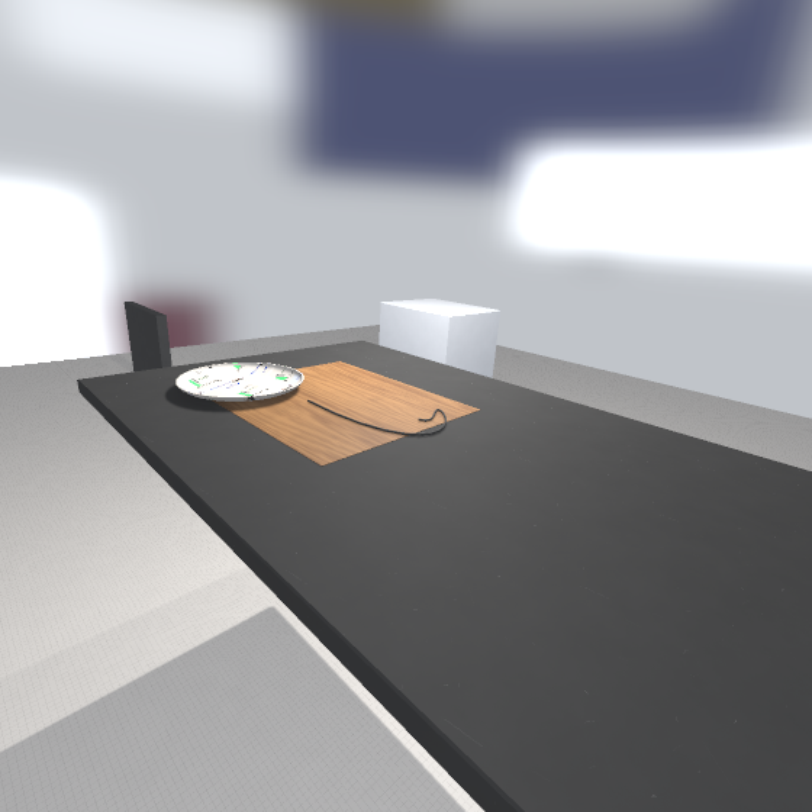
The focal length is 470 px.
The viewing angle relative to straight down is 70°.
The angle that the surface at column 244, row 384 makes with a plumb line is 90°.
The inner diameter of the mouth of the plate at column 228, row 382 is 23.3 centimetres.
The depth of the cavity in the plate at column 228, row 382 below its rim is 1.8 centimetres.
